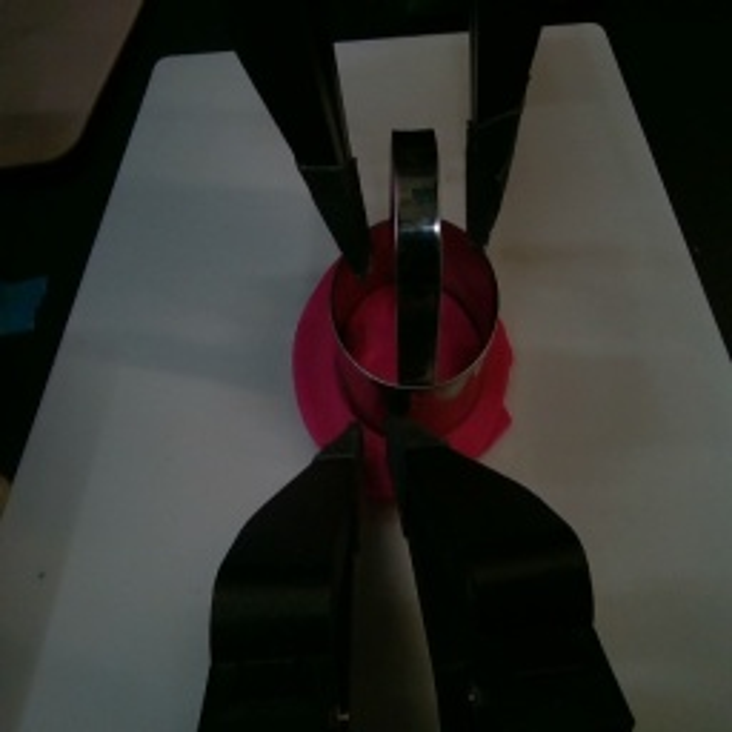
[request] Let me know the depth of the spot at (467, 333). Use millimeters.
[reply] Roughly 150 millimeters
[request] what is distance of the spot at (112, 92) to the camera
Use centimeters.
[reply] Roughly 28.7 centimeters
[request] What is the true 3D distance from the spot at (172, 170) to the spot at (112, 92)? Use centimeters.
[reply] Roughly 8.3 centimeters
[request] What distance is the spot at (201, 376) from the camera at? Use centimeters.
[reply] Roughly 19.3 centimeters
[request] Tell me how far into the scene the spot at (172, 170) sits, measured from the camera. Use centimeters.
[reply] Roughly 25.0 centimeters
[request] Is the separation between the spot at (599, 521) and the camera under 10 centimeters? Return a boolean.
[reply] False
